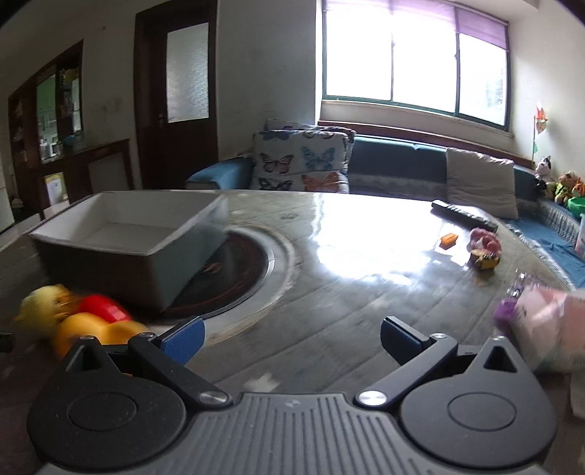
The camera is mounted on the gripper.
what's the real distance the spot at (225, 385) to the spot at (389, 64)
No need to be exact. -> 9 ft or so.
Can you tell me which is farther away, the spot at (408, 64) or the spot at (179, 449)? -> The spot at (408, 64) sits farther back.
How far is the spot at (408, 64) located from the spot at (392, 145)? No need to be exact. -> Looks like 4 ft.
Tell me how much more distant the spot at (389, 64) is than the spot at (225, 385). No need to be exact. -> About 6 ft further away.
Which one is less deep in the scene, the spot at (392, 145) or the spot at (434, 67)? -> It's the spot at (392, 145).
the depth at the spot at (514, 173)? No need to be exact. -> The depth is 5 ft.
